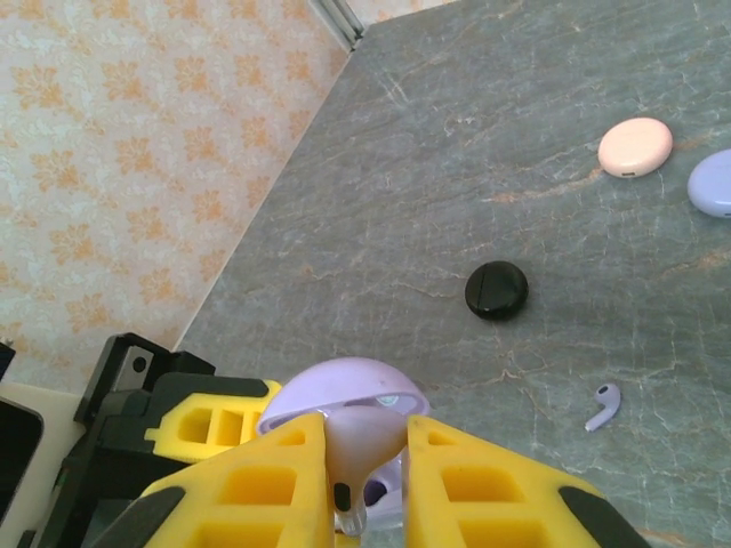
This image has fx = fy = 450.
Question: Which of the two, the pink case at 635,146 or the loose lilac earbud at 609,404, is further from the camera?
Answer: The pink case, I'd say.

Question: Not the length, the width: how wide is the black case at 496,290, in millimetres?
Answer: I'd put it at 48 millimetres.

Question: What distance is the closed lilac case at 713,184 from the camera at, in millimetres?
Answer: I'd estimate 287 millimetres.

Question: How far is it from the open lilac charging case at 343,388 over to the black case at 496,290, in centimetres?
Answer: Around 25.0 centimetres.

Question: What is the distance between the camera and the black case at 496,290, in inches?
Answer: Estimated at 13.5 inches.

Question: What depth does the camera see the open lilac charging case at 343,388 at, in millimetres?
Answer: Looks like 116 millimetres.

